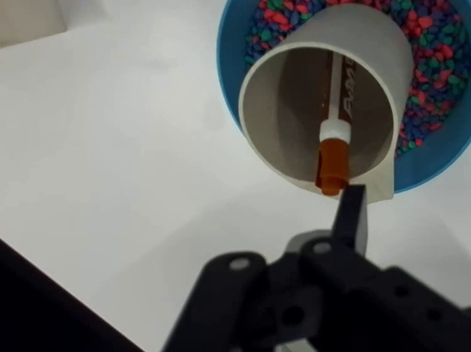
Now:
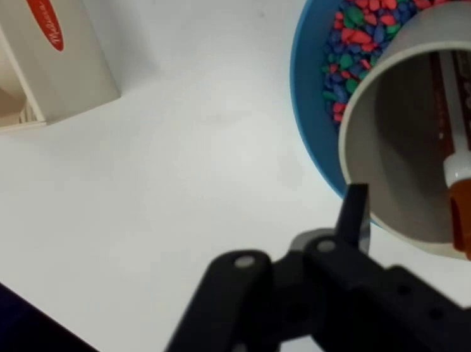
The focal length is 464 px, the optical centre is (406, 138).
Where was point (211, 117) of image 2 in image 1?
[149, 62]
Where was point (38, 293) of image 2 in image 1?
out of view
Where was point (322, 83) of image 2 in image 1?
[244, 49]
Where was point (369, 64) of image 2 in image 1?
[281, 41]
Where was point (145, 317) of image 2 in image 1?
[68, 231]
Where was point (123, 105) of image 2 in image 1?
[68, 39]
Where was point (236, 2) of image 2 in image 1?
out of view
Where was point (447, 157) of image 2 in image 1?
[323, 121]
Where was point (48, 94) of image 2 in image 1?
[0, 21]
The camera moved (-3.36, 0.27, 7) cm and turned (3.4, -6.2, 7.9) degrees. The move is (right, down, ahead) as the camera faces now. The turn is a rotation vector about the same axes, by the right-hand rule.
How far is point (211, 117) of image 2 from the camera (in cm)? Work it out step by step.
Match in image 1: (149, 62)
Lens distortion: small
Without the rotation = (149, 62) rotated by (-3.4, 6.2, -7.9) degrees = (207, 124)
Parallax in y = 124 - 117 = 7 px, too small to triangulate
Depth by eye ≈ 32.6 cm
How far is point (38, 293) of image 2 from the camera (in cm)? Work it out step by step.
Match in image 1: out of view, so can't triangulate
Depth by eye ≈ 41.5 cm
